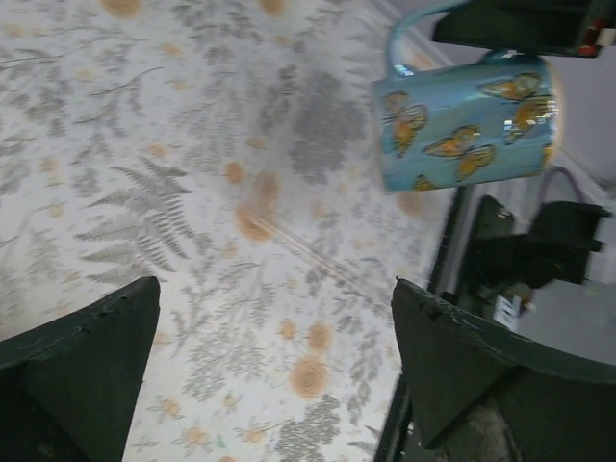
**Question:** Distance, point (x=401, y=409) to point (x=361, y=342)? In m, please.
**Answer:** 0.093

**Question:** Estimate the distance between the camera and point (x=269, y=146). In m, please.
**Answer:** 0.462

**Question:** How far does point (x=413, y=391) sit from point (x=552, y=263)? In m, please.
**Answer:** 0.416

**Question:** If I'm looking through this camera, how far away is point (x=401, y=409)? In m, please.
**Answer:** 0.478

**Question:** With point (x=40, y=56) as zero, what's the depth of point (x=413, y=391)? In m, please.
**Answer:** -0.235

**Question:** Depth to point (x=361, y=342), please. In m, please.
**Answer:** 0.469

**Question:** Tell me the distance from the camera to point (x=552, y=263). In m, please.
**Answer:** 0.470

